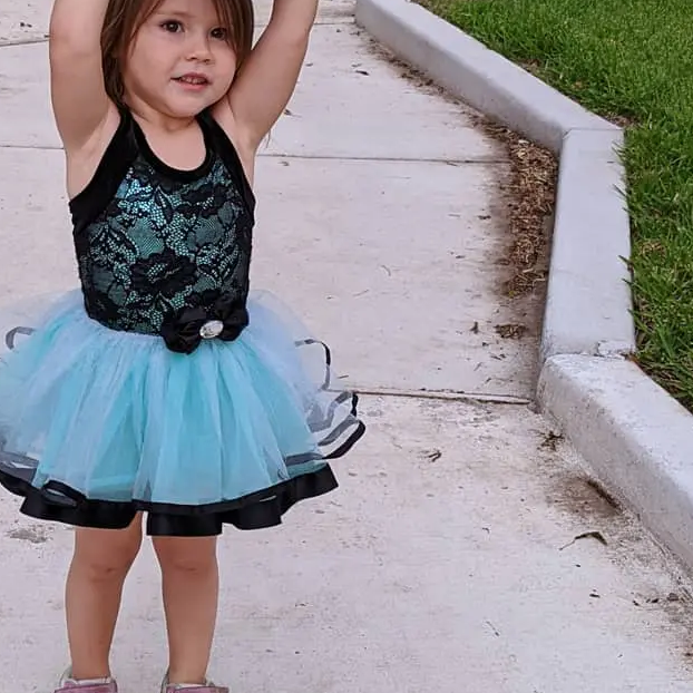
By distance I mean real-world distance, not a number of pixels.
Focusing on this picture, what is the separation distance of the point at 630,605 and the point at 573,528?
0.27 m

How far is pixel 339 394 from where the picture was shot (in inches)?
90.6

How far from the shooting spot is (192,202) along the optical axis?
215 centimetres

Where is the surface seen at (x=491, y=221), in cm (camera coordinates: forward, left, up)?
(467, -46, 40)

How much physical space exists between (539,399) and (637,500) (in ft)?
1.75

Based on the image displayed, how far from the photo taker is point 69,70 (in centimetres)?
202

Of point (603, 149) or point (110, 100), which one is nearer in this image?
point (110, 100)

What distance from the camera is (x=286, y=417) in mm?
2155

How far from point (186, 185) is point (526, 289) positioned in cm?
214

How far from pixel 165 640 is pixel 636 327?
157cm

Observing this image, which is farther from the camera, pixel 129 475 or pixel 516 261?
pixel 516 261

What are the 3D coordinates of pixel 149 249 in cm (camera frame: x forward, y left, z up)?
(213, 29, 14)

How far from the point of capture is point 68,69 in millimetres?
2022

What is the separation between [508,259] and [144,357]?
2.42 meters

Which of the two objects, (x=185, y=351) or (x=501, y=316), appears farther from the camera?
(x=501, y=316)

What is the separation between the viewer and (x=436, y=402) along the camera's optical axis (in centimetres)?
352

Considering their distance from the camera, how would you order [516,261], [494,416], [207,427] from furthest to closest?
[516,261], [494,416], [207,427]

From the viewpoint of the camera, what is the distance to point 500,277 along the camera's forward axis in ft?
13.9

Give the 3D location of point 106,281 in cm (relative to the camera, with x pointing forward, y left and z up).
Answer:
(214, 35, 10)

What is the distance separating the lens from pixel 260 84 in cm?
224

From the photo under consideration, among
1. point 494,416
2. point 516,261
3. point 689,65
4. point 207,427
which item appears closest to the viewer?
point 207,427

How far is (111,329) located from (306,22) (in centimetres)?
57

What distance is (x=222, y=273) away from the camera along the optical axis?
85.8 inches
